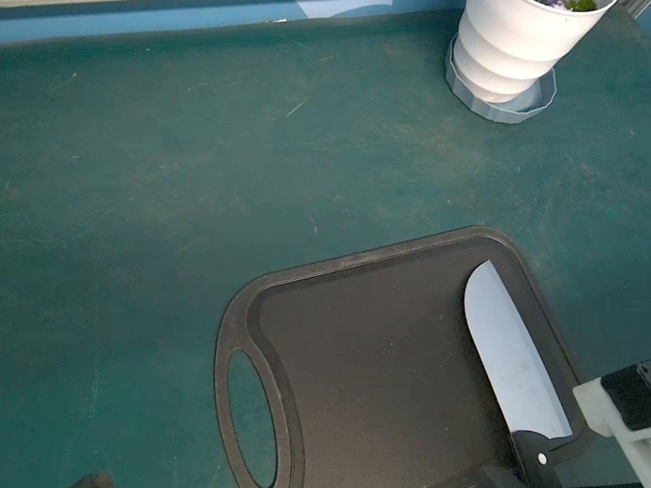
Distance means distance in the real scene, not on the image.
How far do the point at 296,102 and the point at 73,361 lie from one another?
0.299 m

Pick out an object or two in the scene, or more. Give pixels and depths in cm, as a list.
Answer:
- board (346, 394): 29.3 cm

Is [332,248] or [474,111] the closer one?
[332,248]

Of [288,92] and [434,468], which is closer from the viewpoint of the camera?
[434,468]

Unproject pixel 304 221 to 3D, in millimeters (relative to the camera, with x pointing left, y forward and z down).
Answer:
(21, 343, -18)

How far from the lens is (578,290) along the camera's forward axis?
378mm

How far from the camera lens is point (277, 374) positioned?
0.944 ft

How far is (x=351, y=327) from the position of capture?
315 millimetres

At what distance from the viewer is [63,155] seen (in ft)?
1.042

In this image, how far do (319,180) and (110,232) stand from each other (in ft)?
0.626

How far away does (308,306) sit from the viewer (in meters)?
0.313

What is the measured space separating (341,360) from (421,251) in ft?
0.405

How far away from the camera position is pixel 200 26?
0.405 meters

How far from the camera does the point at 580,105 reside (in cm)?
47.8

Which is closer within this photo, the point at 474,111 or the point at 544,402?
the point at 544,402

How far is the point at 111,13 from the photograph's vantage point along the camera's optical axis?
14.45 inches

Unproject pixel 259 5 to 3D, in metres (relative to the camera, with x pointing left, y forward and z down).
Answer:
(0.075, 0.415, -0.245)

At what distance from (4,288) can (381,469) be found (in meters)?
0.316
